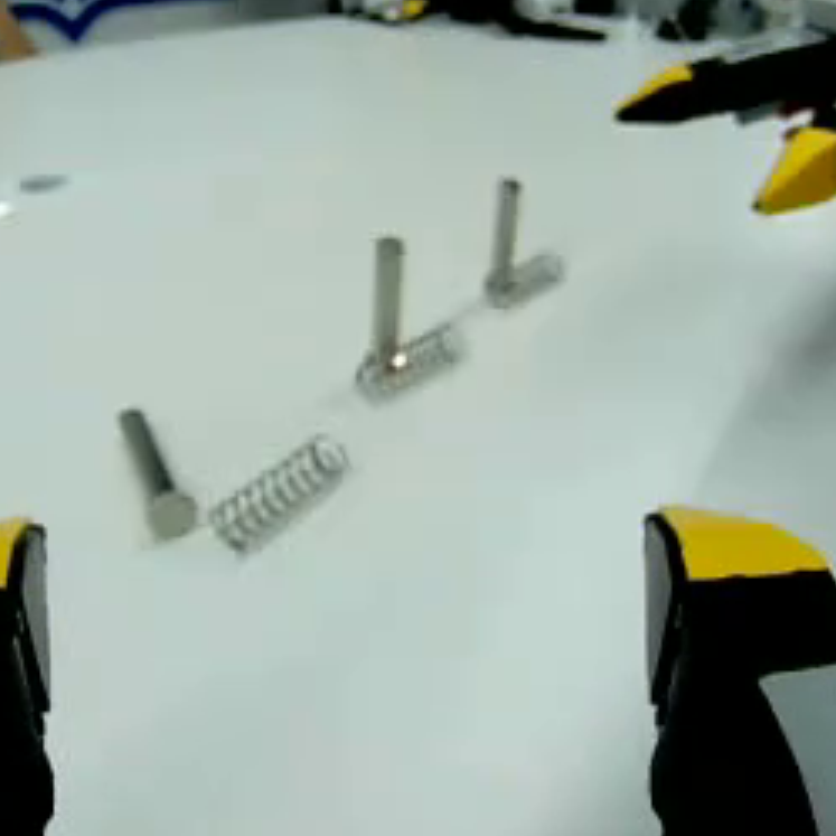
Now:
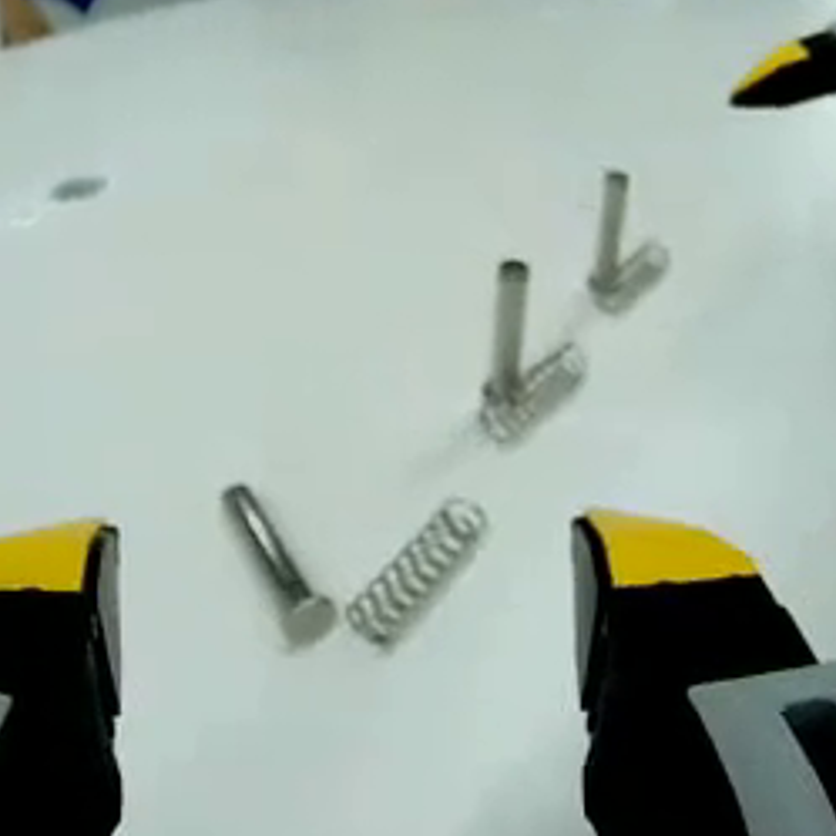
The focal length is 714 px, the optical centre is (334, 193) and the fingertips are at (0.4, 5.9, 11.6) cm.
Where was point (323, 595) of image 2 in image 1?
[188, 496]
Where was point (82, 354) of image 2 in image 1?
[26, 313]
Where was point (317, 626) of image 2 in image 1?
[179, 523]
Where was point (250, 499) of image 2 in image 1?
[142, 422]
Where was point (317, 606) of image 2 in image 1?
[178, 502]
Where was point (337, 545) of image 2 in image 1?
[210, 461]
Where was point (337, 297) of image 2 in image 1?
[253, 279]
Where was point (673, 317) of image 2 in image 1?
[563, 313]
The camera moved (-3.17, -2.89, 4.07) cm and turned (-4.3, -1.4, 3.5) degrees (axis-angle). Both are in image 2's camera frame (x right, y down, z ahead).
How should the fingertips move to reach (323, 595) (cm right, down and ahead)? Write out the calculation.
Same point in image 1: (188, 496)
Lens distortion: too large to triangulate
Depth ≈ 17.3 cm
Right of the camera ≈ -0.3 cm
Down from the camera ≈ 11.0 cm
Offset = (right, down, depth) − fingertips = (-0.3, 11.0, 17.3) − (0.4, 5.9, 11.6) = (-0.7, 5.1, 5.7) cm
Would the fingertips close on that exact spot? no
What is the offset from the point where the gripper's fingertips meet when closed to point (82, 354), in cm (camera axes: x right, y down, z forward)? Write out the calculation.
Same point in image 1: (26, 313)
Lens distortion: noticeable, but triangulation still works here
With the camera's turn undone = (26, 313) rotated by (4.3, 1.4, -3.5) degrees = (56, 275)
Shift in y = 275 − 354 = -79 px
Pixels from centre = 275 − 193 = 82 px
Depth = (focal length × move down − pixels from centre × move ahead) ÷ shift = (714 × (-2.89) − 82 × 4.07) ÷ (-79) = (-2063.46 − 333.74) ÷ (-79) = -2397.2 ÷ (-79) = 30.3 cm
Right of the camera ≈ -11.4 cm
Down from the camera ≈ 7.3 cm
Offset = (right, down, depth) − fingertips = (-11.4, 7.3, 30.3) − (0.4, 5.9, 11.6) = (-11.8, 1.4, 18.7) cm
Would the fingertips close on that exact spot? no
